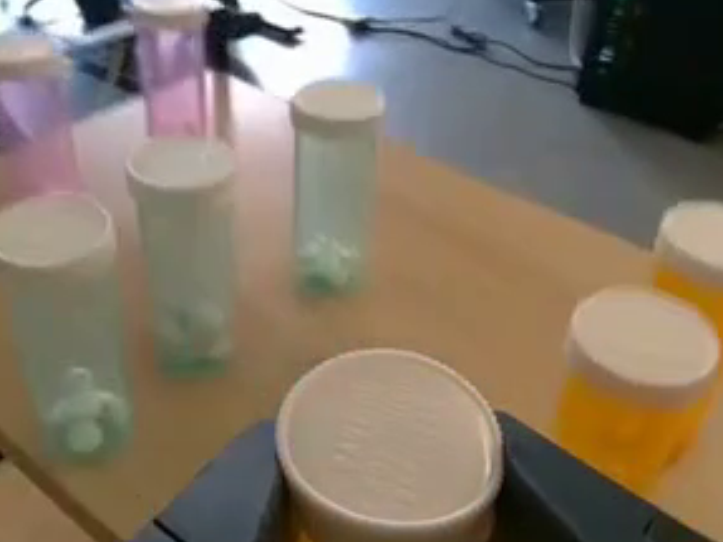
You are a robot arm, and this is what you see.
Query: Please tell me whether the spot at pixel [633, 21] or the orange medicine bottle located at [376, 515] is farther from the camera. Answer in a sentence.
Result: In this photo, of the spot at pixel [633, 21] and the orange medicine bottle located at [376, 515], the more distant one is the spot at pixel [633, 21].
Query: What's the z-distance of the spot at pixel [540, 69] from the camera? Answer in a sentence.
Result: From the look of it, the spot at pixel [540, 69] is 3.00 m from the camera.
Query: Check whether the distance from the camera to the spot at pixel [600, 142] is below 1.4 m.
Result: No.
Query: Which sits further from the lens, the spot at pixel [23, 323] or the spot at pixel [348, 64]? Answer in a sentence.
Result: Between the spot at pixel [348, 64] and the spot at pixel [23, 323], the greater distance from the camera belongs to the spot at pixel [348, 64].
